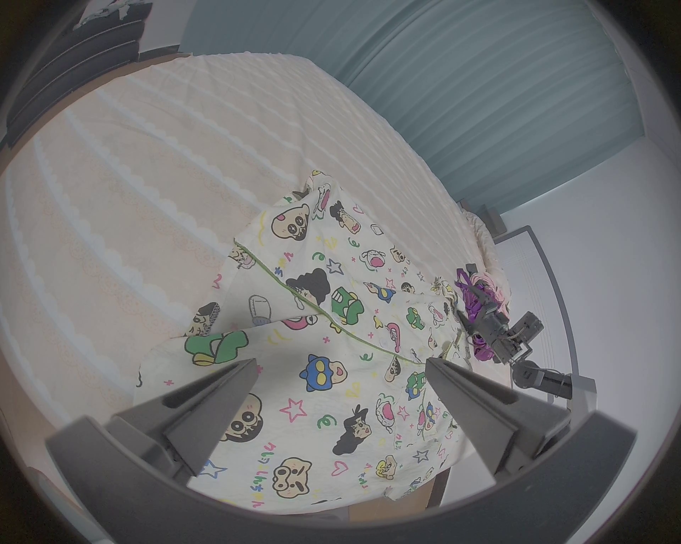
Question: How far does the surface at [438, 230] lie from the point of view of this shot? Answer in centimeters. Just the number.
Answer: 60.5

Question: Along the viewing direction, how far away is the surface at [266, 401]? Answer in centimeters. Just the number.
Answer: 13.6

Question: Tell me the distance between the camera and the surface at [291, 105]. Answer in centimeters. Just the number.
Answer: 34.1

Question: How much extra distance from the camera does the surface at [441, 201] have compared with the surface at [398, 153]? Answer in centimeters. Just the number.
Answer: 14.1

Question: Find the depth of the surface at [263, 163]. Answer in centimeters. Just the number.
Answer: 23.6

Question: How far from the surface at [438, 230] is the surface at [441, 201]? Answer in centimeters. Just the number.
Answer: 34.7

